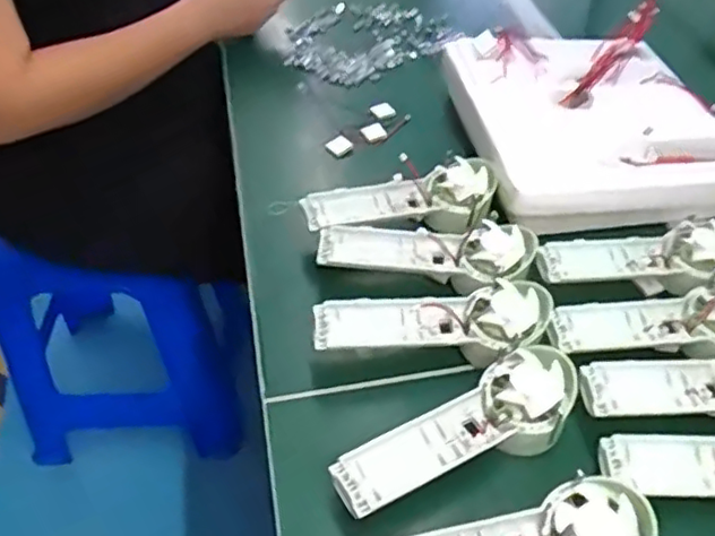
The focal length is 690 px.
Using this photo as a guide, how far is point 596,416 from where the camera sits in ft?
1.500

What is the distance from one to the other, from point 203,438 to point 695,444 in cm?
97.5

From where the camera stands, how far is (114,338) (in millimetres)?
1221

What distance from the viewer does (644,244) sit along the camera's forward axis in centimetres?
58.6

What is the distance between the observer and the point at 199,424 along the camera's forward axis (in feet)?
4.130

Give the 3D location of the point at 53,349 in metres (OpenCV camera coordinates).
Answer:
(-0.513, 0.140, 1.228)

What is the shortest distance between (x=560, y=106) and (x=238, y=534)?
0.941m

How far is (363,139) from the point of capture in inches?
28.77

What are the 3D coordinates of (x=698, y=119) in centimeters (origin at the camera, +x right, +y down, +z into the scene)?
(34.2, -15.0, 66.7)

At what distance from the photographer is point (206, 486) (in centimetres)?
125.9

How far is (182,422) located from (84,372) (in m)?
0.185

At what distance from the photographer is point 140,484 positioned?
49.73 inches

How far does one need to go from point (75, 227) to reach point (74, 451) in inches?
15.37

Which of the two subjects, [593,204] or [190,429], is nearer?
[593,204]

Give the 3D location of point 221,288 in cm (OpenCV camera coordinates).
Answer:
(-22.2, 3.5, 116.2)

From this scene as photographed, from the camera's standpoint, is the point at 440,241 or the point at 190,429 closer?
the point at 440,241

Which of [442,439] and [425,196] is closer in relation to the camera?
[442,439]

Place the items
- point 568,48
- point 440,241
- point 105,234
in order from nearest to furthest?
point 440,241 → point 568,48 → point 105,234

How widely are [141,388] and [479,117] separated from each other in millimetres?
820

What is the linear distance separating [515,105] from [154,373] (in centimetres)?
81.4

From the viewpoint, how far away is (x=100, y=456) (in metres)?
1.264

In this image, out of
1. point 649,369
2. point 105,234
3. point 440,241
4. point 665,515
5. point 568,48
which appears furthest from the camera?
point 105,234

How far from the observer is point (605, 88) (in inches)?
27.60
